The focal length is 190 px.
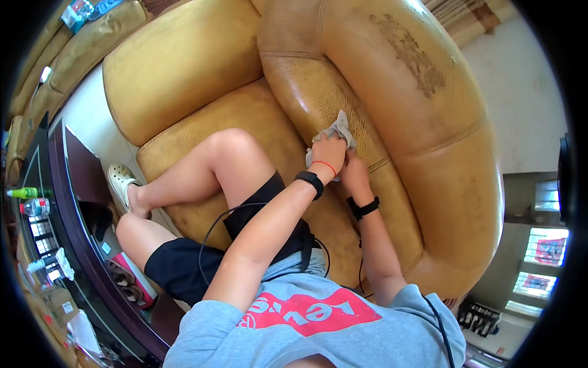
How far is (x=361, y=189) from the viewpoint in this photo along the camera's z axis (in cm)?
42.1

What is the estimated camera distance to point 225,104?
1.907 ft

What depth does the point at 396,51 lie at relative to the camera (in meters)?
0.280

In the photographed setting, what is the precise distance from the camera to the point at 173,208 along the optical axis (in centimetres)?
55.3

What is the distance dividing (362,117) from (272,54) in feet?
1.114

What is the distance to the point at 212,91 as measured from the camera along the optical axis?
20.91 inches

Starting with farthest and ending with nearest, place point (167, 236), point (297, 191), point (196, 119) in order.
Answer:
point (196, 119), point (167, 236), point (297, 191)

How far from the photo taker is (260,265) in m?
0.308

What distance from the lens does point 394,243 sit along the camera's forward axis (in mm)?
576

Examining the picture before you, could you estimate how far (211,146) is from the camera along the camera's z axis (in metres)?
0.417

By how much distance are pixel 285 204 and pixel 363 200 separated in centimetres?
19.3

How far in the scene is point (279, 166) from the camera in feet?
2.075

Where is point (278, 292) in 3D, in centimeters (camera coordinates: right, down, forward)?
(-1.6, 20.9, 31.3)

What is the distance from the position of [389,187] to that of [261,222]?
414 mm

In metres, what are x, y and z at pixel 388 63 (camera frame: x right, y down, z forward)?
(0.228, -0.264, 0.315)

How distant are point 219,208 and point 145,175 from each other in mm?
302

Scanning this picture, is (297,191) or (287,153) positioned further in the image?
(287,153)

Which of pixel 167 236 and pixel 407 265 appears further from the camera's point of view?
pixel 407 265

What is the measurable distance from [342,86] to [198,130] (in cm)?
46.4

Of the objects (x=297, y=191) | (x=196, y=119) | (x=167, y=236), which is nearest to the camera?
(x=297, y=191)

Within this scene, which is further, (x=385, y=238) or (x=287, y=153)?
(x=287, y=153)

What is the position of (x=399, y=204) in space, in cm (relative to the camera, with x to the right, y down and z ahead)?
(36.5, 7.5, 52.8)

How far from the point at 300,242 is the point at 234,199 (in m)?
0.210
